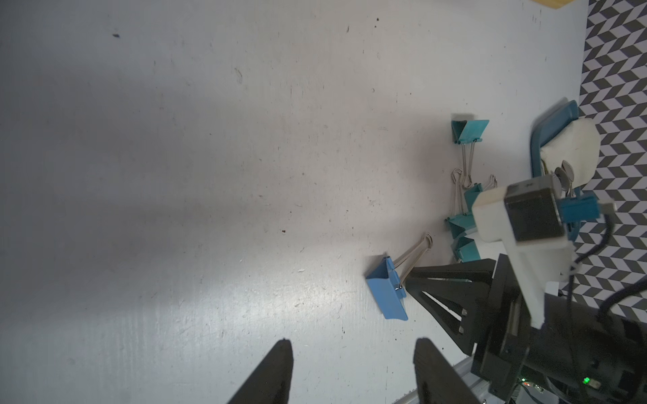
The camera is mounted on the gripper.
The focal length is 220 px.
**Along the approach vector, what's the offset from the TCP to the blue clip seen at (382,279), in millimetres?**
101 millimetres ahead.

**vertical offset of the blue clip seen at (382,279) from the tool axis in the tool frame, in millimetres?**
Move 56 millimetres down.

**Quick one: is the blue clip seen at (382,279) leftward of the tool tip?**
no

